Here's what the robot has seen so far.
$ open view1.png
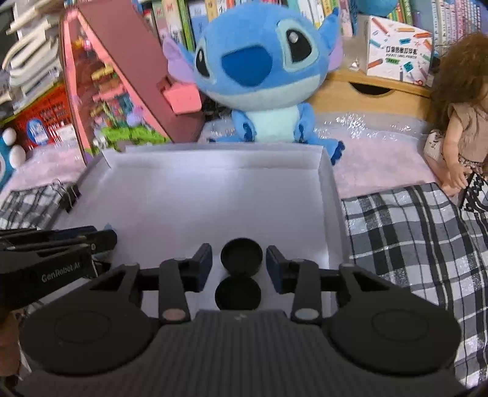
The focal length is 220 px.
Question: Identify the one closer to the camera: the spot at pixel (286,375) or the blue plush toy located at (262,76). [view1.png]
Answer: The spot at pixel (286,375).

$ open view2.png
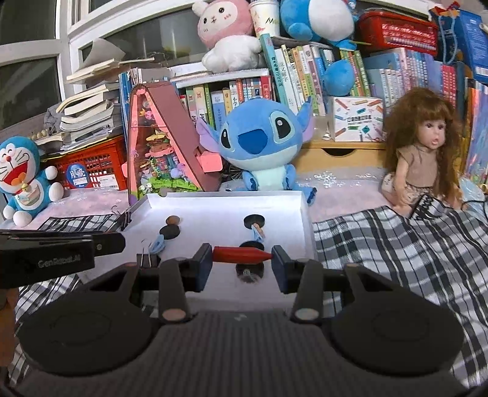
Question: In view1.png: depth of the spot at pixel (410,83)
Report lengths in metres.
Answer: 0.248 m.

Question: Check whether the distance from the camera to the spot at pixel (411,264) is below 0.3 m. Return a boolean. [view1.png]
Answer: True

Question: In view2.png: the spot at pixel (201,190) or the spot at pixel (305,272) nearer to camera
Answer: The spot at pixel (305,272).

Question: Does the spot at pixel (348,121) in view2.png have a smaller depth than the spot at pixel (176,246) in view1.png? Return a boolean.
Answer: False

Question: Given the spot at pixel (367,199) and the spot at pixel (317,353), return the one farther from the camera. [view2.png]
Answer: The spot at pixel (367,199).

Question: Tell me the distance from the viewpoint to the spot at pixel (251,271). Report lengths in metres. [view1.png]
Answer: 0.164 m.

